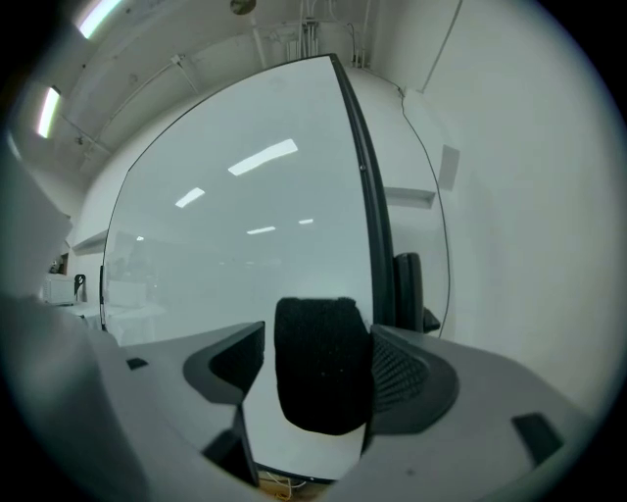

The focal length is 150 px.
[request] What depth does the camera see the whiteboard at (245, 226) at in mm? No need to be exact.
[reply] 162 mm
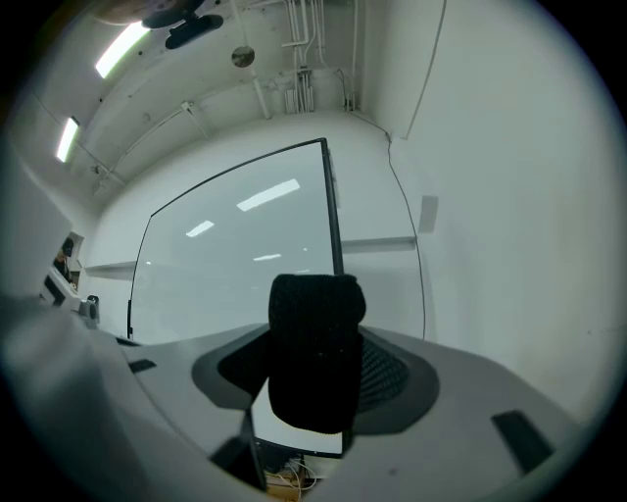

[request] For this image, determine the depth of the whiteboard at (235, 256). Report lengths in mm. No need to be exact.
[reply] 374 mm
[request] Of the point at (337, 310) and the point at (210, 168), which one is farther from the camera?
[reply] the point at (210, 168)
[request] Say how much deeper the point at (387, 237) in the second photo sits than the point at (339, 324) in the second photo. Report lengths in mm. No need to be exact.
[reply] 632 mm
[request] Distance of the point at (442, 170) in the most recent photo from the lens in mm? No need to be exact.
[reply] 542 mm
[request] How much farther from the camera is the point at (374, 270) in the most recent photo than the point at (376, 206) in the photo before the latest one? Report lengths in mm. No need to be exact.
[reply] 577 mm
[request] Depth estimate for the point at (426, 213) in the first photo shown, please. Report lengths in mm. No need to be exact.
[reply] 568 mm
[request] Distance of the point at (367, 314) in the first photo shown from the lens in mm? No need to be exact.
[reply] 124 mm
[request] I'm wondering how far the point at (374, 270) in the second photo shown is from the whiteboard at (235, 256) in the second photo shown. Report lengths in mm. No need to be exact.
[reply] 623 mm
